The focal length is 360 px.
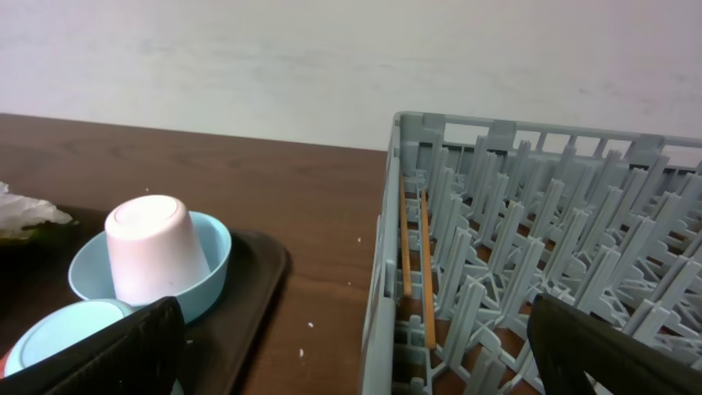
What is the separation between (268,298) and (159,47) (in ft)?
1.635

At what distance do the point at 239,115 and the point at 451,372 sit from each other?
1.730 ft

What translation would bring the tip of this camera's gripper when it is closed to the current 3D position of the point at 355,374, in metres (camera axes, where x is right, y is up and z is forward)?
(0.006, -0.096, 0.165)

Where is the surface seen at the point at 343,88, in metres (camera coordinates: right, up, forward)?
(-0.006, 0.174, 0.575)

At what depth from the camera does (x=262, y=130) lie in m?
0.631

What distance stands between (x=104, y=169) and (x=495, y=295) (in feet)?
1.743

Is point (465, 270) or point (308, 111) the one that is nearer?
point (465, 270)

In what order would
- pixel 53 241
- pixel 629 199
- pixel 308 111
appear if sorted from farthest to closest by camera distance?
pixel 308 111 → pixel 629 199 → pixel 53 241

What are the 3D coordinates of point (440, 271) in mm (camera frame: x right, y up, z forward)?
(88, -72, 337)

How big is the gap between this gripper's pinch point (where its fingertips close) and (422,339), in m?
0.200

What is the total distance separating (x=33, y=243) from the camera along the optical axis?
12.99 inches

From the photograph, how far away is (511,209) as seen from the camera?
1.054ft

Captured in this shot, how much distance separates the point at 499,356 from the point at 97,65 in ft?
2.434

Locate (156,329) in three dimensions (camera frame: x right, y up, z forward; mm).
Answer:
(-48, -33, 88)

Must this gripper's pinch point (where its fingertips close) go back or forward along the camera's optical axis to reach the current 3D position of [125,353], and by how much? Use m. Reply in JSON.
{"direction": "back", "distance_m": 0.017}

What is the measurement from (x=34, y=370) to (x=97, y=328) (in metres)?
0.151

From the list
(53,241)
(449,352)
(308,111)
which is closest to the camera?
(449,352)

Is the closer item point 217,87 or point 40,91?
point 217,87

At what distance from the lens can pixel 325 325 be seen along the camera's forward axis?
296 millimetres

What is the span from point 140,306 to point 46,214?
6.91 inches

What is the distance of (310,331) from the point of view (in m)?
0.290

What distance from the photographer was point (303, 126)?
0.617 m

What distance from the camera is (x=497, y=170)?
0.491m

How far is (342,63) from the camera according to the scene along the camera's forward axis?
556mm

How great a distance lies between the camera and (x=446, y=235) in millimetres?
347

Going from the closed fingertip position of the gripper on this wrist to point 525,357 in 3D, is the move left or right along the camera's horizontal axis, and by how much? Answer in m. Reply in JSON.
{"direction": "right", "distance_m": 0.127}

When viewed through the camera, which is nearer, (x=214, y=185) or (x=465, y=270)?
(x=465, y=270)
